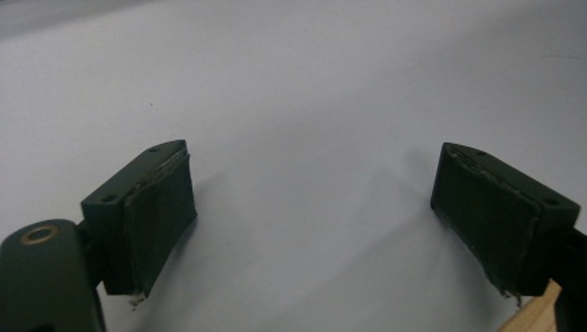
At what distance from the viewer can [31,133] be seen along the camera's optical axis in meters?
0.12

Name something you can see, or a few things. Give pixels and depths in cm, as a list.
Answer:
- pale grey mat [291,83]: 13.8 cm

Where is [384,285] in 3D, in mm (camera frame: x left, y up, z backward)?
(-27, -36, -91)

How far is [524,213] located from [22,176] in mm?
154

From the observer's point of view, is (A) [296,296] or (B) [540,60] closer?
(A) [296,296]

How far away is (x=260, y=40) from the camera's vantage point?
0.16 m

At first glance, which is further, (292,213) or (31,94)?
(31,94)

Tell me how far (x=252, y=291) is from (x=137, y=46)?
133 millimetres

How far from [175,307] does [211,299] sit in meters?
0.01

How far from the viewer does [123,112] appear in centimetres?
12.6

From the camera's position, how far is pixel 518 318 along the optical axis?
3.13 inches

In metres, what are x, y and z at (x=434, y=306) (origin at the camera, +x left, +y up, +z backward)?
(-0.041, -0.041, -0.088)

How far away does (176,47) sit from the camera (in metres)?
0.15

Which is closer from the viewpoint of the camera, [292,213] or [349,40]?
[292,213]

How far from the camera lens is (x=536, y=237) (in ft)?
0.20

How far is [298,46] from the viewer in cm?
15.4

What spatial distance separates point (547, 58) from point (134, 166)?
197 millimetres

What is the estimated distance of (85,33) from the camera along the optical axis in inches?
6.12
